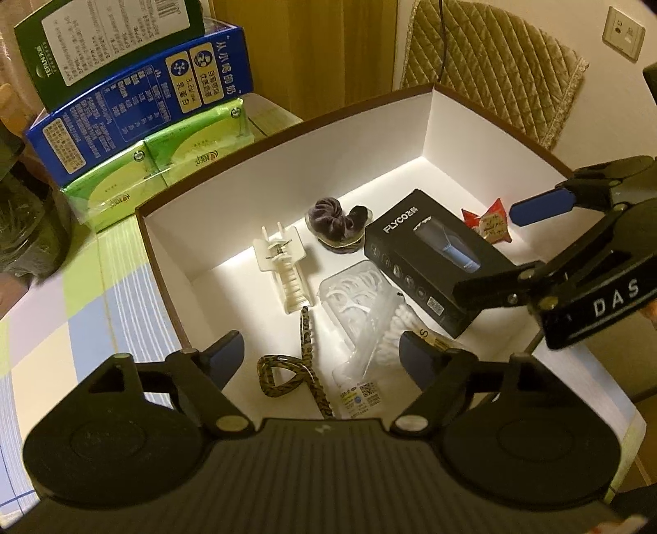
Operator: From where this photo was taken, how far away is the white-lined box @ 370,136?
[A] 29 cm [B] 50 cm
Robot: [A] 29 cm
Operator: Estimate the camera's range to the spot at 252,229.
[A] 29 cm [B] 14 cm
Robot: [A] 29 cm
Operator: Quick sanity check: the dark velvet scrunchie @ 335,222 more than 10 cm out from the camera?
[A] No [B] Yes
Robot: [B] Yes
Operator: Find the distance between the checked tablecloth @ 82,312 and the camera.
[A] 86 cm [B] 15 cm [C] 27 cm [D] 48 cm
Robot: [C] 27 cm
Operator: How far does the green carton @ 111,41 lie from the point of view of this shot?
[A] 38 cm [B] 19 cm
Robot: [B] 19 cm
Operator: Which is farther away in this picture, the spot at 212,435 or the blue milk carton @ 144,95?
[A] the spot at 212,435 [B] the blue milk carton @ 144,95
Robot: [B] the blue milk carton @ 144,95
